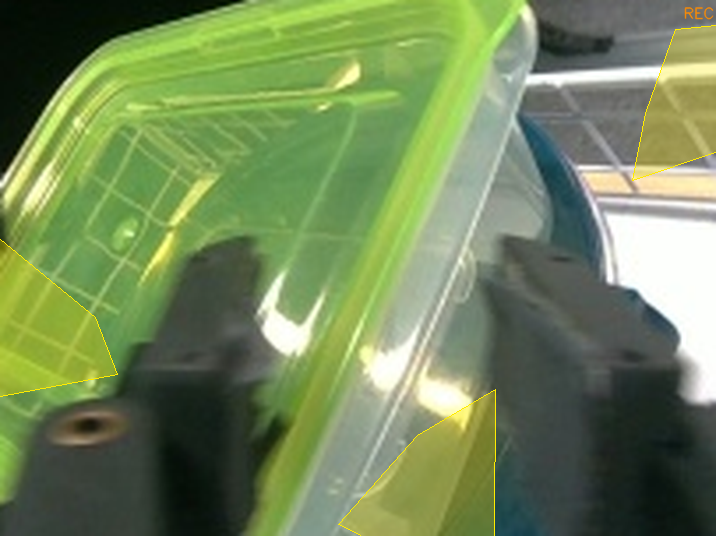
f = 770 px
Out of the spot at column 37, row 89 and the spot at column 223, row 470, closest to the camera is the spot at column 223, row 470.
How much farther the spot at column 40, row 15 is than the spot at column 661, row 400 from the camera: 99.7 centimetres.
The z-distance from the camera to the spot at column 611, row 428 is 7.6 centimetres.
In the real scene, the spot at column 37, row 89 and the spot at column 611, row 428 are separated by 117.3 centimetres, point to point.
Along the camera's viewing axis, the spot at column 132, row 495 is 6.2 centimetres out.
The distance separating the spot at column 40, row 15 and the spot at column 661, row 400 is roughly 117.3 centimetres.
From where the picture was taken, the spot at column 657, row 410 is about 7.7 centimetres away.
